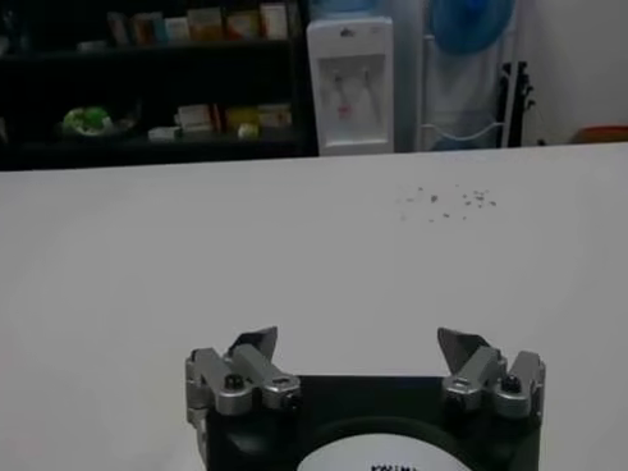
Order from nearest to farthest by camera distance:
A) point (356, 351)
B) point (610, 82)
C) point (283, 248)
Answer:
point (356, 351) → point (283, 248) → point (610, 82)

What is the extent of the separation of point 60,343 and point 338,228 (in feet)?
0.949

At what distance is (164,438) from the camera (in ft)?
0.935

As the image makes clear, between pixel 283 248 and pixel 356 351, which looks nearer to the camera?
pixel 356 351

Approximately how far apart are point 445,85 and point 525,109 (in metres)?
0.355

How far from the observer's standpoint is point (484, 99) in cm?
182.0

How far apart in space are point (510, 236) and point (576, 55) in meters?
1.687

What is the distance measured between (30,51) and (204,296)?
196.8 centimetres

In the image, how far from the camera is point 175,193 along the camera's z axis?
0.612 meters

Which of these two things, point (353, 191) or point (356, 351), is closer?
point (356, 351)

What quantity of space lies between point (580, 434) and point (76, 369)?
372 millimetres

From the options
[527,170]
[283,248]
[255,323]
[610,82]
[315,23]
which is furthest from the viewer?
[610,82]

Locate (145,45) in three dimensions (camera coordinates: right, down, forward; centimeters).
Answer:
(-69.8, -78.7, 177.4)

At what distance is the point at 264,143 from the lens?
68.59 inches

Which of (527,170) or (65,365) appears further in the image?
(527,170)

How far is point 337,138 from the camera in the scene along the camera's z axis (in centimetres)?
165.1

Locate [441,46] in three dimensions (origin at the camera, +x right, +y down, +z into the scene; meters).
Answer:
(0.451, -0.664, 1.447)

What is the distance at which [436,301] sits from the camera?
362 mm

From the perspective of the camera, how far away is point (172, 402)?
310mm

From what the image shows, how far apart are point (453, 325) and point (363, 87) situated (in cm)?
134.8

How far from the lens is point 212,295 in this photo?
409mm

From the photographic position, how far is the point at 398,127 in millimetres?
1911

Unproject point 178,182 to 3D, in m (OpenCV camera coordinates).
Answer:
(-0.203, -0.080, 0.643)
